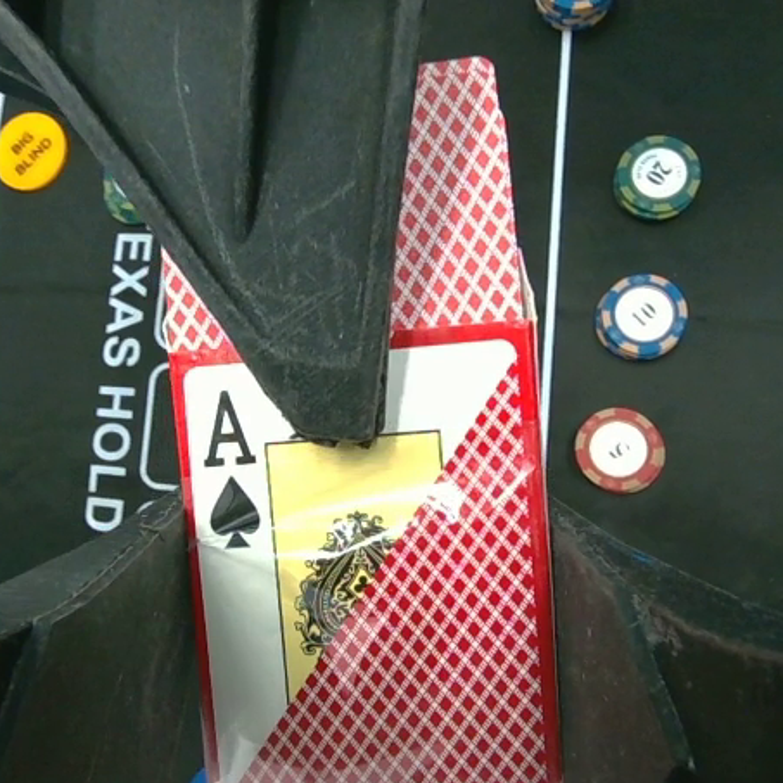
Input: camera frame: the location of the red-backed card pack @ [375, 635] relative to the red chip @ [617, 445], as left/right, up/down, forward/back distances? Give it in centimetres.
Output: left by 11.7 cm, then down by 2.5 cm, then back by 21.2 cm
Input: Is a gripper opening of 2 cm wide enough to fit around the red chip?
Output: no
